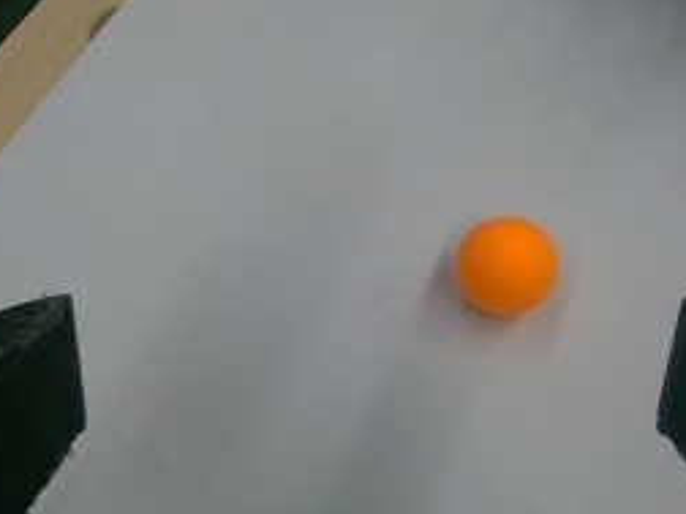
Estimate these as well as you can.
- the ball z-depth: 23.0 centimetres
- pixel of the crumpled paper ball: Not in frame
